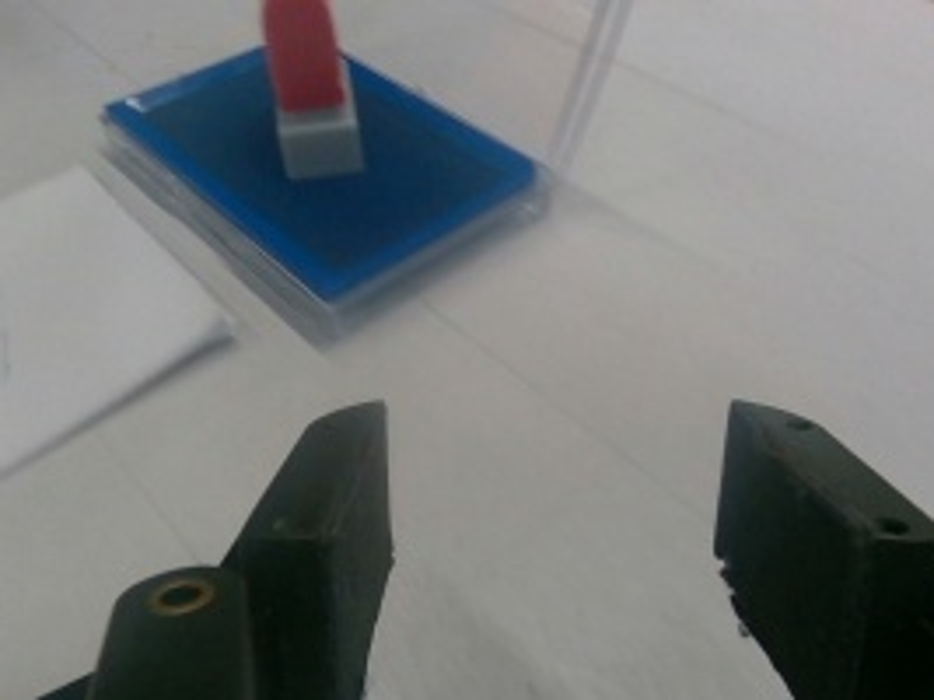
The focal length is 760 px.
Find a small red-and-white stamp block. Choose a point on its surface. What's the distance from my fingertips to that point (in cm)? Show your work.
Where the fingertips would meet: pixel (548, 463), depth ≈ 11.2 cm
Small red-and-white stamp block: pixel (309, 85), depth ≈ 21.8 cm
Ahead = object depth - fingertip depth = 21.8 - 11.2 = 10.6 cm
Right of the fingertips ≈ -6.0 cm
Down from the fingertips ≈ -10.2 cm
Straight-line distance = √(ahead² + right² + down²) = √(10.6² + (-6.0)² + (-10.2)²) = 15.9 cm
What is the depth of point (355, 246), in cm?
21.6
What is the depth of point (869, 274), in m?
0.234
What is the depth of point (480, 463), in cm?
18.9
